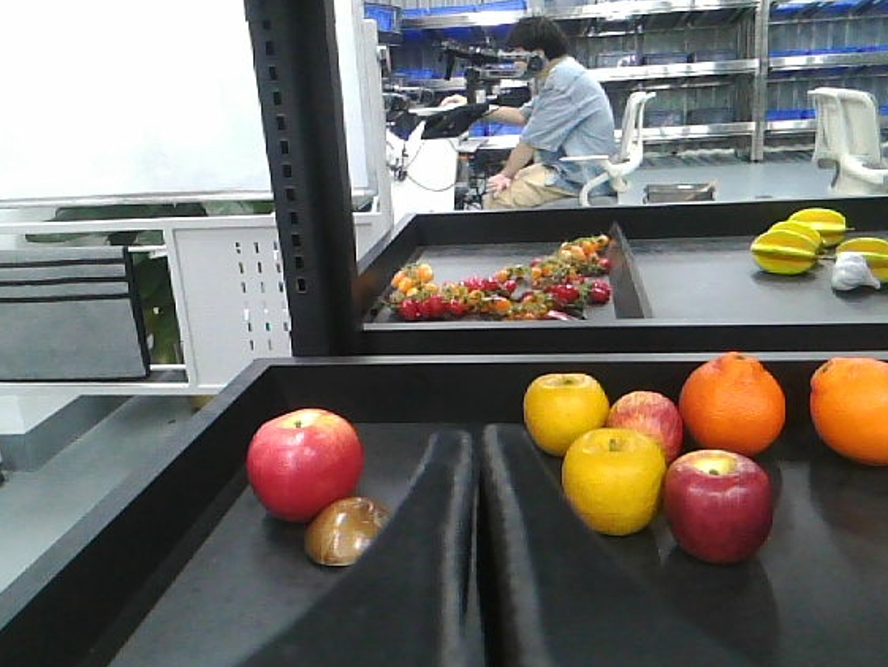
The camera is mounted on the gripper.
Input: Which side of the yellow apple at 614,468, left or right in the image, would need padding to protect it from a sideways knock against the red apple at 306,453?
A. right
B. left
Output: B.
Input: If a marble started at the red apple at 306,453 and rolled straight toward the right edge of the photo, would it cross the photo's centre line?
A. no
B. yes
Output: B.
